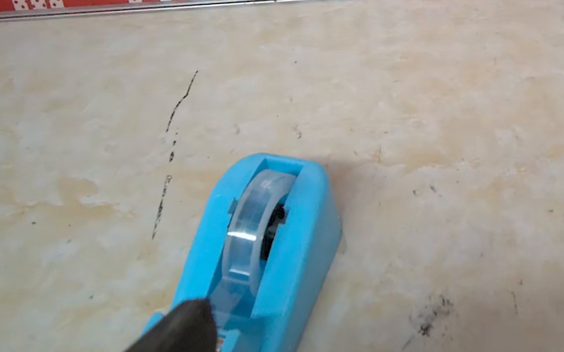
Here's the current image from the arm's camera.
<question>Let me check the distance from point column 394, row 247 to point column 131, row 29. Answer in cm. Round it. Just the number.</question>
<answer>33</answer>
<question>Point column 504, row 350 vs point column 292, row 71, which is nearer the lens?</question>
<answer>point column 504, row 350</answer>
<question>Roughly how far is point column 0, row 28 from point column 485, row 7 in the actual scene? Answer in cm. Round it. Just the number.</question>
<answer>46</answer>
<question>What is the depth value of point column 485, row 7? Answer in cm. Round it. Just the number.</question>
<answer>39</answer>
